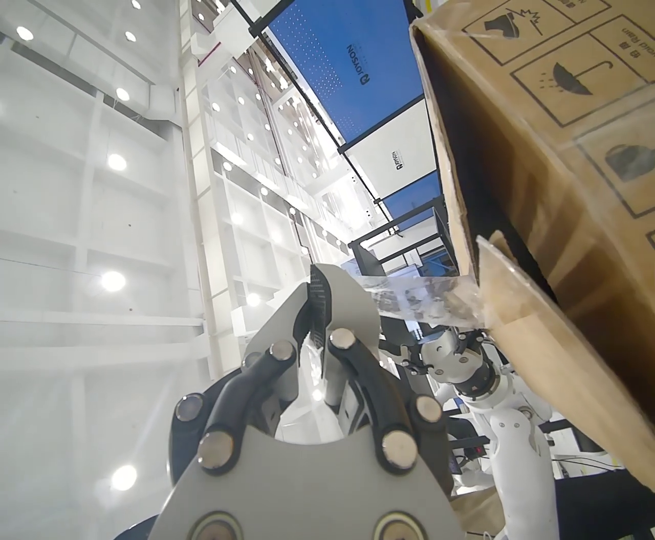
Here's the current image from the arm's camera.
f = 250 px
i need the depth for the spot at pixel (x=125, y=383)
~290 centimeters

Say how far the spot at pixel (x=159, y=265) is from the spot at pixel (x=95, y=185).
~154 centimeters

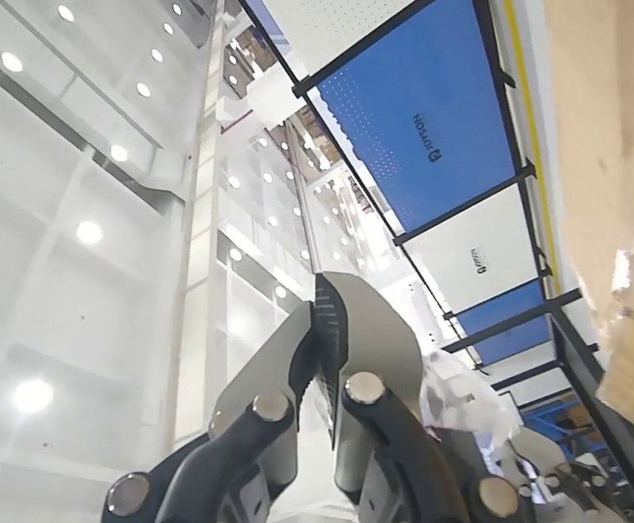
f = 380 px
i need the depth for the spot at pixel (x=350, y=22)
~206 centimeters

Say how far the spot at pixel (x=572, y=482) is from the spot at pixel (x=425, y=9).
~229 centimeters

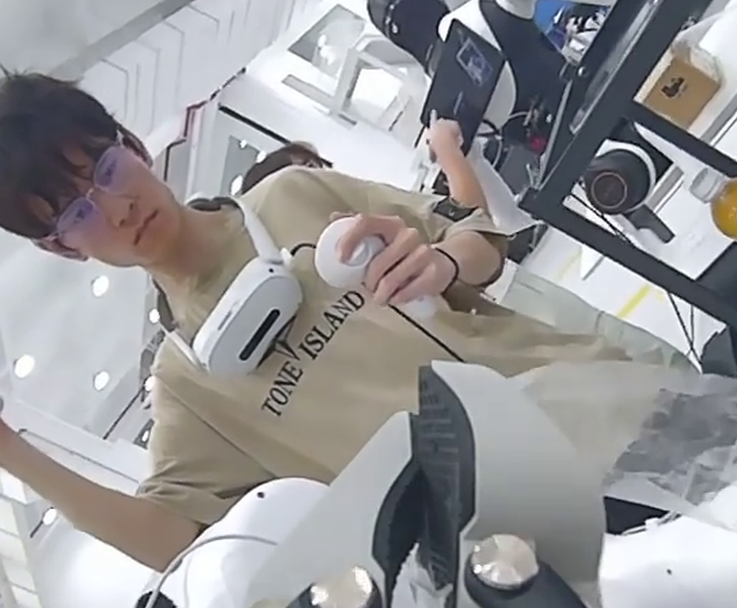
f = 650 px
i need the depth for the spot at pixel (x=707, y=95)
~151 centimeters

Say how far the spot at pixel (x=682, y=122) is from the spot at pixel (x=266, y=327).
~125 centimeters

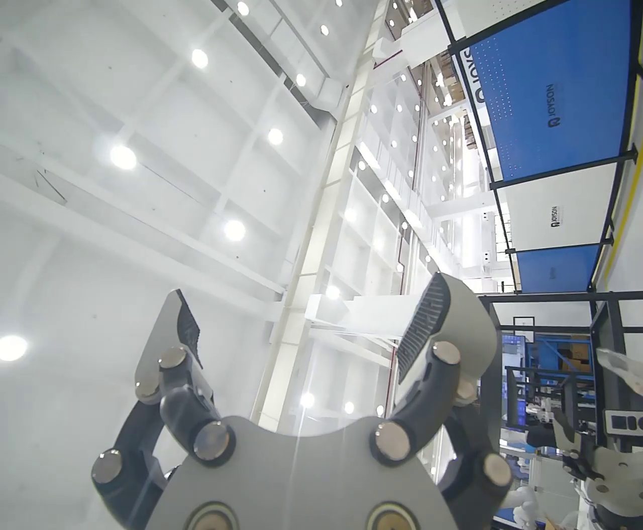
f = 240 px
i need the depth for the spot at pixel (x=467, y=24)
~141 centimeters

Say how far the spot at pixel (x=541, y=141) is from the spot at pixel (x=497, y=27).
~91 centimeters

